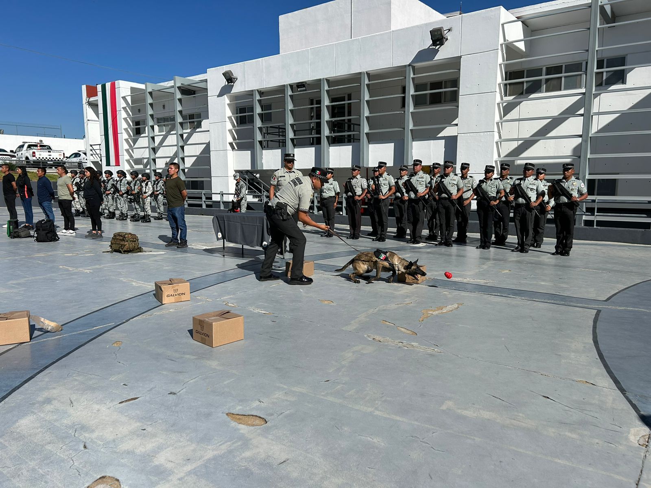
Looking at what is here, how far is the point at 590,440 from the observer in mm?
2736

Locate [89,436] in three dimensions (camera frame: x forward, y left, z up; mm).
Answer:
(2771, 1456, -1185)

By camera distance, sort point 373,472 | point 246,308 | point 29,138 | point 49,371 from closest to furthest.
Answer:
point 373,472
point 49,371
point 246,308
point 29,138

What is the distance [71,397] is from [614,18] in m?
17.6

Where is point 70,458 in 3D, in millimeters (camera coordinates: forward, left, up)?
(2545, 1446, -1213)

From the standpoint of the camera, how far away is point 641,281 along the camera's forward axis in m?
7.25

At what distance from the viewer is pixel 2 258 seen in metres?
9.27

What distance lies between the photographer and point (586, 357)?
13.3 feet

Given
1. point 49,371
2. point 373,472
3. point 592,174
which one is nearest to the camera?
point 373,472

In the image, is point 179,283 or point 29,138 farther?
point 29,138

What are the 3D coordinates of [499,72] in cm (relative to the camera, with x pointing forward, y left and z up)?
(1416, -548, 541)

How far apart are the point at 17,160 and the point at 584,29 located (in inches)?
1652

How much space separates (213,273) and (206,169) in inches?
733

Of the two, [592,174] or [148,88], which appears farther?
[148,88]

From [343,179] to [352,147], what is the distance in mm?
4335

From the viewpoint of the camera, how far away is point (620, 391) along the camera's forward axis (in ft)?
11.1

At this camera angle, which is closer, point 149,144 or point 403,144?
point 403,144

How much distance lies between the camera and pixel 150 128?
2539 centimetres

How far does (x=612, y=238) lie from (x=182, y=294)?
11531mm

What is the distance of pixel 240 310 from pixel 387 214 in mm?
7308

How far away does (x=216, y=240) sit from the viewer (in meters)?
12.3

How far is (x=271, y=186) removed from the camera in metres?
7.30

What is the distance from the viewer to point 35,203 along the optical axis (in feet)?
95.8
